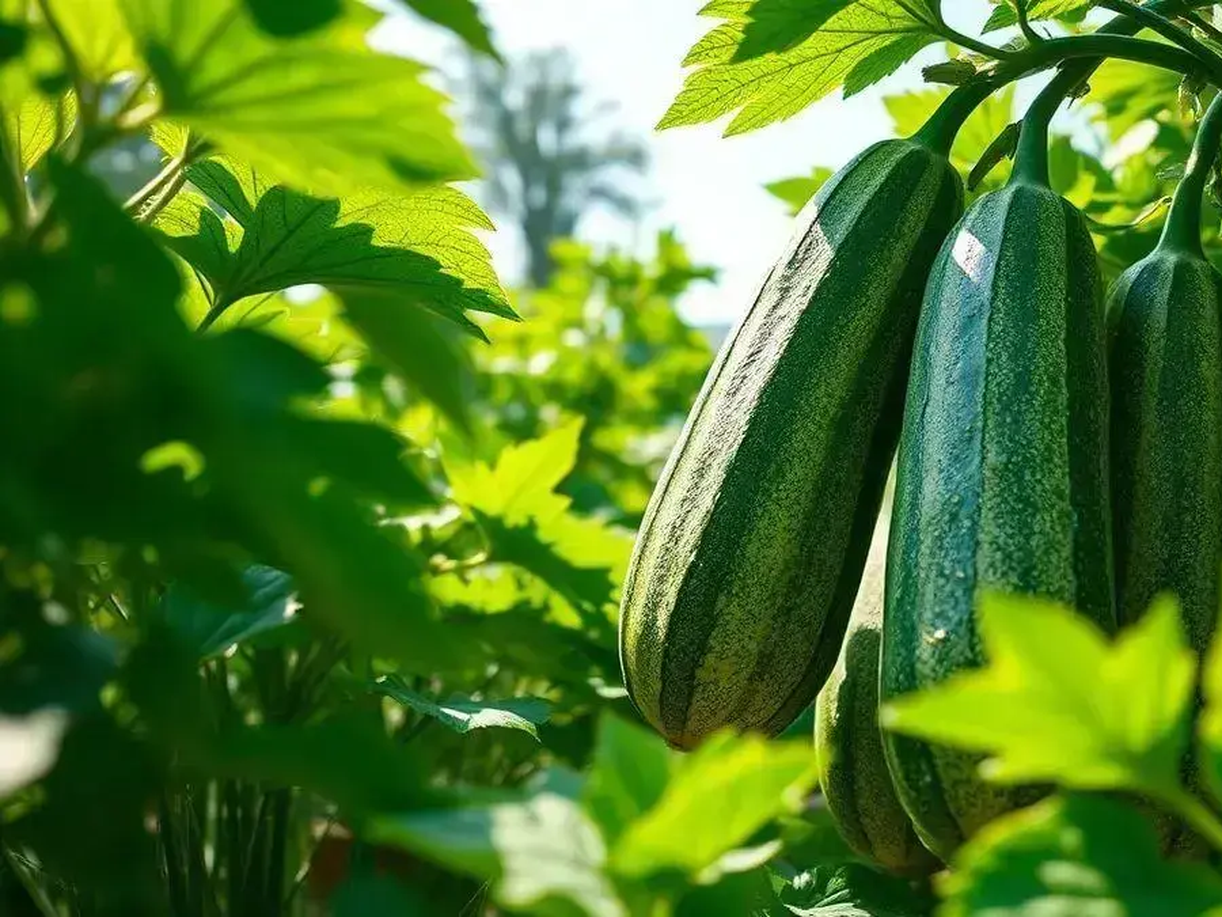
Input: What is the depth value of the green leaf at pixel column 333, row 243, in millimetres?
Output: Approximately 786 mm.
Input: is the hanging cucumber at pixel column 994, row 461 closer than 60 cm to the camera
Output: No.
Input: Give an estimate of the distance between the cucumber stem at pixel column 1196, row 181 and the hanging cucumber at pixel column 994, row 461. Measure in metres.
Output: Best guess: 0.201 m.
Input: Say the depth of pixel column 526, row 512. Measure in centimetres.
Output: I'd estimate 107.2 cm.
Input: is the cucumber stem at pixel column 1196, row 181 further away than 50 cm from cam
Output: Yes.
